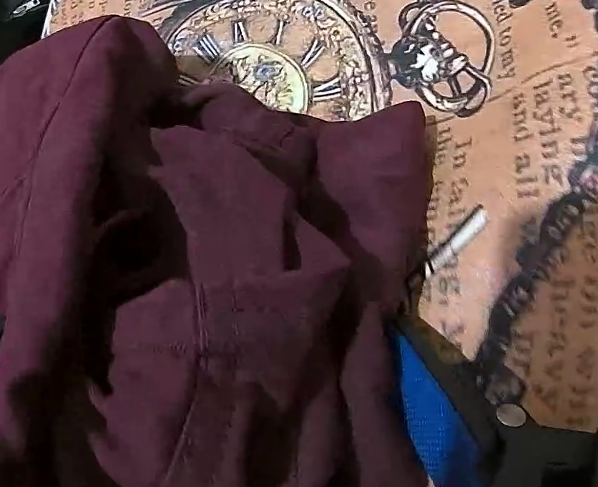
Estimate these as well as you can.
1. Now find how far the point at [511, 297] is from the pocket watch located at [275, 58]. No need to be exact. Use a full sentence.
The vector from the pocket watch located at [275, 58] to the point at [511, 297] has a length of 13 cm.
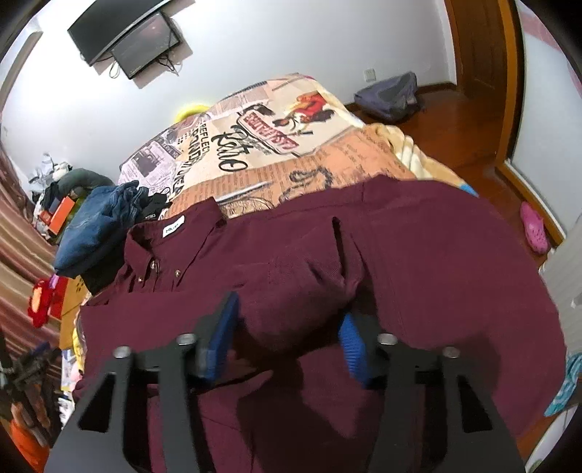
2. Now find how far the grey bag located at [389, 94] is from the maroon shirt located at [418, 255]. No need to be exact. Use a full sentence.
The vector from the maroon shirt located at [418, 255] to the grey bag located at [389, 94] has a length of 135 cm.
